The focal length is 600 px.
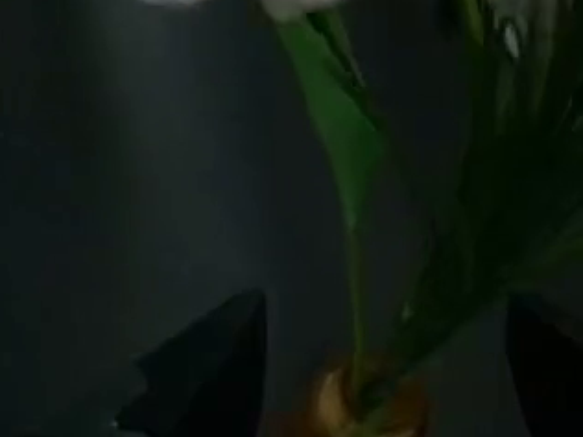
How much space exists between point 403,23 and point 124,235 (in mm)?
302

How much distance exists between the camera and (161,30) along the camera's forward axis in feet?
1.549

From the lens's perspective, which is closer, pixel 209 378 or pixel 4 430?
pixel 209 378

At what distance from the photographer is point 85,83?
0.437 metres

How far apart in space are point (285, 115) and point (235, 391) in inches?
14.83

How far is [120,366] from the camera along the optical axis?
1.118 ft

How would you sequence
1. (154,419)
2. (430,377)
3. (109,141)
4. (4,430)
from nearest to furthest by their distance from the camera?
(154,419) → (4,430) → (430,377) → (109,141)

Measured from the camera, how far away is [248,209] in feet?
1.318

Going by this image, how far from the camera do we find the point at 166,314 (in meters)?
0.359

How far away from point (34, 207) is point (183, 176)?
0.093 metres

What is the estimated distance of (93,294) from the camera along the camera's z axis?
0.360 metres

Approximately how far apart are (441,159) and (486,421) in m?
0.193

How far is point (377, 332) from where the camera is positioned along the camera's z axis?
369mm

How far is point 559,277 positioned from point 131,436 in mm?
400

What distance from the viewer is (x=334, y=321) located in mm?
369

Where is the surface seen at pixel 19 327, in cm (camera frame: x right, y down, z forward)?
(-15.1, 6.1, 34.6)

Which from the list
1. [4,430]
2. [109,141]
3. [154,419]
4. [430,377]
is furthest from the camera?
[109,141]

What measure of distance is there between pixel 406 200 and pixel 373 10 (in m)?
0.194

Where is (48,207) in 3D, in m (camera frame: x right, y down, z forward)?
(-0.150, -0.007, 0.385)

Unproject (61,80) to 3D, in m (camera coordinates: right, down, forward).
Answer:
(-0.162, -0.098, 0.437)

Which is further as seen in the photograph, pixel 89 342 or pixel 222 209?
pixel 222 209

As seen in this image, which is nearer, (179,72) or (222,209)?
(222,209)

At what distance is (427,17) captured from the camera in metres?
0.524
